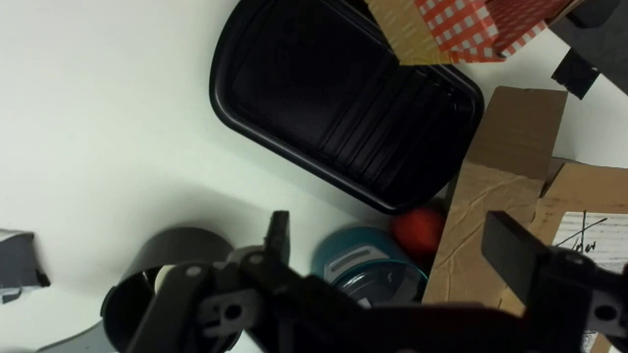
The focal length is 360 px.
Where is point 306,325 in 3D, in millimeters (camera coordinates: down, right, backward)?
(35, -2, -86)

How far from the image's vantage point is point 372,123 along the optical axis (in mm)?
351

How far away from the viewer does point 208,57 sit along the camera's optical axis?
31.3cm

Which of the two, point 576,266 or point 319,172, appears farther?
point 319,172

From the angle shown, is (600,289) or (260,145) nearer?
(600,289)

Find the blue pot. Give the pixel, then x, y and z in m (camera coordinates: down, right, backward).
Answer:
(326,250), at (0.074, 0.012, -0.369)

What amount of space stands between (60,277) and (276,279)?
36.5 cm

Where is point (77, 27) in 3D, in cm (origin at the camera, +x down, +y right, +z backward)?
(-12.1, -19.1, -29.0)

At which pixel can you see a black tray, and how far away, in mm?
(333, 98), 337 mm

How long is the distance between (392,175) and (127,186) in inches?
10.24

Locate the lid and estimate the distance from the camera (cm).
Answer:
(392, 281), 31.1 cm

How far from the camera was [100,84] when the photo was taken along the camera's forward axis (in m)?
0.31

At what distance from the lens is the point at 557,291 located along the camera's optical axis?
92 millimetres

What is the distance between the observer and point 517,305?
29.7 centimetres

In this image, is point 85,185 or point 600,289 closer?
point 600,289

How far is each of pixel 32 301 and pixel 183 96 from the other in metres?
0.27

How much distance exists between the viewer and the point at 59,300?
37.2 centimetres

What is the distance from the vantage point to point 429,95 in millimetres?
350

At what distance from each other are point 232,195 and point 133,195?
0.09 metres

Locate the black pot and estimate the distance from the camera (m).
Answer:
(120, 306), 0.317 m

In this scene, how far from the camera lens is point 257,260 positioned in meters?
0.12
